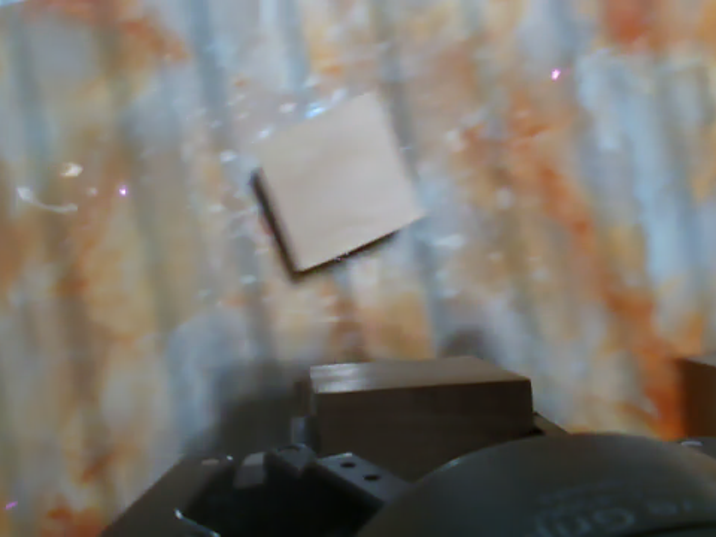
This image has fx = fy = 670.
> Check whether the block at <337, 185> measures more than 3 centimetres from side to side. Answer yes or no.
yes
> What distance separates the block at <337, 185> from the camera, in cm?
around 28 centimetres
